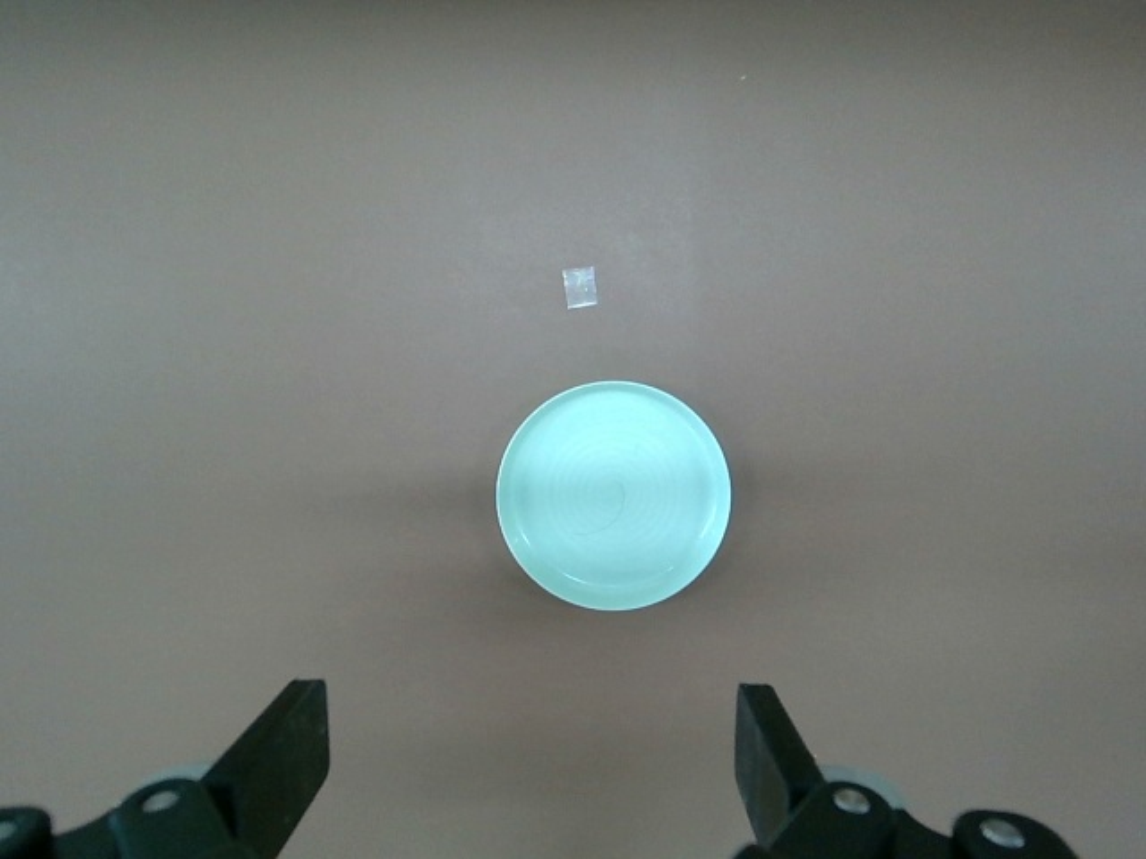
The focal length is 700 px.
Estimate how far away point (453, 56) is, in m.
0.523
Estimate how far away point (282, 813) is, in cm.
12.7
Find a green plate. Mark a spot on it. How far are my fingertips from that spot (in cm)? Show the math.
Where the fingertips would meet: at (535, 699), depth ≈ 16.4 cm
Green plate: at (615, 487), depth ≈ 56.0 cm
Ahead = object depth − fingertip depth = 56.0 − 16.4 = 39.6 cm
Right of the fingertips ≈ 4.0 cm
Down from the fingertips ≈ -2.2 cm
Distance = √(ahead² + right² + down²) = √(39.6² + 4.0² + (-2.2)²) = 39.9 cm
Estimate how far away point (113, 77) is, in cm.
53.0
